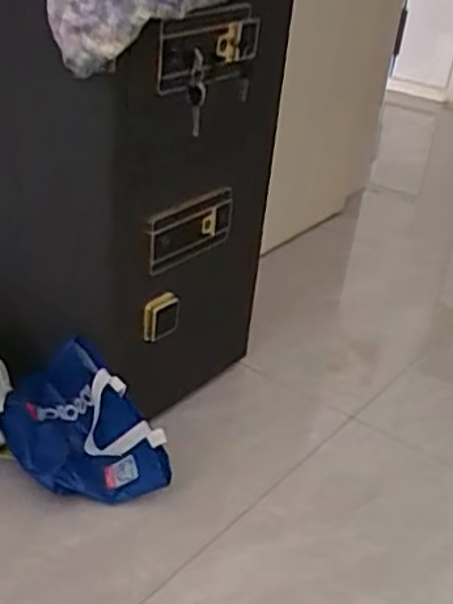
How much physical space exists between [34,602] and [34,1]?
2.831 ft

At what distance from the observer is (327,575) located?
1228 millimetres

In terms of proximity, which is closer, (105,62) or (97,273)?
(105,62)

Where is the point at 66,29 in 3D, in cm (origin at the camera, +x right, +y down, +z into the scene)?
(-20.6, -34.1, 101.1)

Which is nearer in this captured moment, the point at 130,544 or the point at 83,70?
the point at 83,70

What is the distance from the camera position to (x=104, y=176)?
1.244 m

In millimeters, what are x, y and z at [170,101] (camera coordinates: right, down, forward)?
(-85, -289, 1168)

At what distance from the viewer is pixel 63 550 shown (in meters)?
1.195

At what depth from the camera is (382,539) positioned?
1.324 m

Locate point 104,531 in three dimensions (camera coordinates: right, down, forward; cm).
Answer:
(-20.8, 39.1, 124.4)

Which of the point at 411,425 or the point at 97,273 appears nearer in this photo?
the point at 97,273

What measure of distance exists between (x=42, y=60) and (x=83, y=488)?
0.699m

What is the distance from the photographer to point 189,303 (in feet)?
5.485

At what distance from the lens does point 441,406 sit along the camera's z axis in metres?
1.736

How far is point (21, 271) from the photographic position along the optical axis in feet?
4.756

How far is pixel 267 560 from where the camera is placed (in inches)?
48.61

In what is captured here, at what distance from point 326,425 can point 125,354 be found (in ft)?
1.678

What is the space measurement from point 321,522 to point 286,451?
232mm

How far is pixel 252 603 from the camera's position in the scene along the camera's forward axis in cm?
115.4

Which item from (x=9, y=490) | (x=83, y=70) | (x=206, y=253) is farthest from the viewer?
(x=206, y=253)

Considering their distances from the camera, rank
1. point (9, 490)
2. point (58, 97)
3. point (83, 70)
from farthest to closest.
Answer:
point (9, 490)
point (58, 97)
point (83, 70)

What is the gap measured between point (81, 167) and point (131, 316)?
0.286 metres

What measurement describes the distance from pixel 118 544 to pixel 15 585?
0.601 feet
